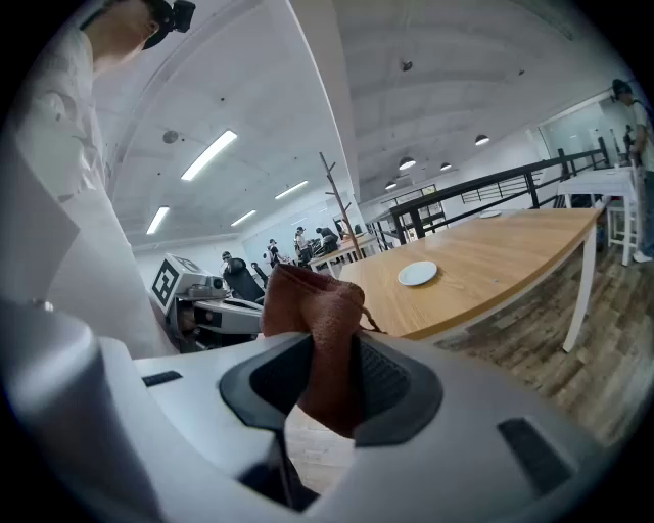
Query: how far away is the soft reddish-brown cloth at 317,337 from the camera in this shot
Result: Roughly 0.09 metres.
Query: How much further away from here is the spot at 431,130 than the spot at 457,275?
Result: 3.05 metres farther.
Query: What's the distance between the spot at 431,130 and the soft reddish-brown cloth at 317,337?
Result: That's roughly 6.04 metres.
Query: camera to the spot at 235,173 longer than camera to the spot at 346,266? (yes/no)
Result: yes
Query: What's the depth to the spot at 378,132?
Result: Maybe 3.49 metres.
